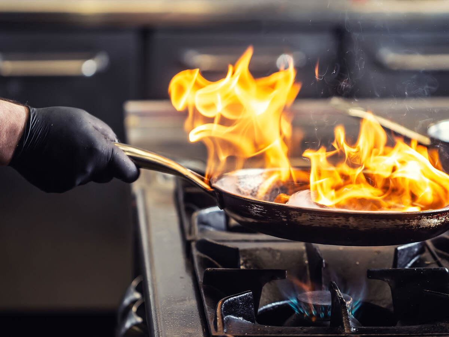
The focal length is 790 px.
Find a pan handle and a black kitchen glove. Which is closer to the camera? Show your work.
Pan handle: at (379, 119), depth ≈ 133.0 cm
Black kitchen glove: at (69, 150), depth ≈ 110.5 cm
Compare the depths: 110.5 < 133.0
Closer to the camera: black kitchen glove
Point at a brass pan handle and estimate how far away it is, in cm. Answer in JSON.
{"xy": [163, 165], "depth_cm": 112.1}
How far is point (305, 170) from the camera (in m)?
1.236
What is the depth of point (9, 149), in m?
1.113
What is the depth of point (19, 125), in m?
1.115
